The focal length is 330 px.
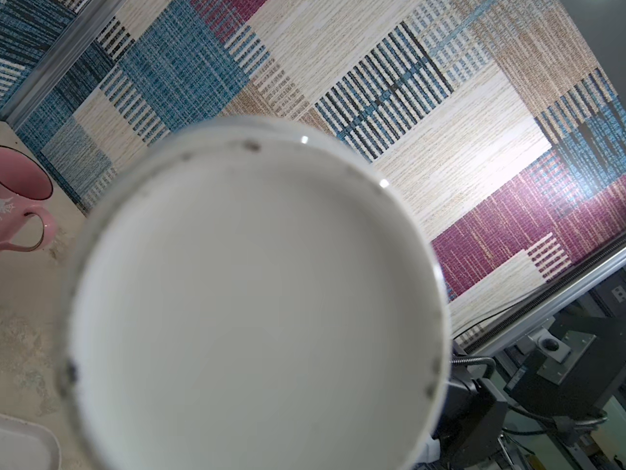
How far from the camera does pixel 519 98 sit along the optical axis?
2.235ft

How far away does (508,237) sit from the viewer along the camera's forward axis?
0.749 m

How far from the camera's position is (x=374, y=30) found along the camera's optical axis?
63.7cm

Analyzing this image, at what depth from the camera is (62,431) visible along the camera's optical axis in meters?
0.353

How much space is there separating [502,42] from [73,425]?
0.801 meters

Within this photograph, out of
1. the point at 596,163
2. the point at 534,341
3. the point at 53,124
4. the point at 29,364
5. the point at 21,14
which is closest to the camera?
the point at 29,364

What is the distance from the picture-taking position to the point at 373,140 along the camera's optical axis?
68.4 cm

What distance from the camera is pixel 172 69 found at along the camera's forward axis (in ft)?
2.055

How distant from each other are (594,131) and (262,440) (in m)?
0.855

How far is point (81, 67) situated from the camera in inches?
23.89

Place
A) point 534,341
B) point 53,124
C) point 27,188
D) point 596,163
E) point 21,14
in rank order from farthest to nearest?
point 534,341 > point 596,163 > point 53,124 > point 21,14 > point 27,188

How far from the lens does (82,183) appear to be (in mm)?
656

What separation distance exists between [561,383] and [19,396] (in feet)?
2.909

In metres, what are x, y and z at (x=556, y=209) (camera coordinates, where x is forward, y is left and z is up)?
(0.740, -0.472, 0.050)

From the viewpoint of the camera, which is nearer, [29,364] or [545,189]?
[29,364]

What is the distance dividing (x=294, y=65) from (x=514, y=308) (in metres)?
0.663

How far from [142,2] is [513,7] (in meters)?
0.705

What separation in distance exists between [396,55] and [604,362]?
62.0cm

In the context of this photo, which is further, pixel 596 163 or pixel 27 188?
pixel 596 163

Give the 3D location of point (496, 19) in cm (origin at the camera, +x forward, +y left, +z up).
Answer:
(64.6, -32.8, 37.1)

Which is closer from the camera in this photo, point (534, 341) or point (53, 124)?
point (53, 124)

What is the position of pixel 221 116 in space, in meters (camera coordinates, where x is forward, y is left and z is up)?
(0.654, 0.195, 0.233)

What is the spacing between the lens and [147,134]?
64.9 centimetres
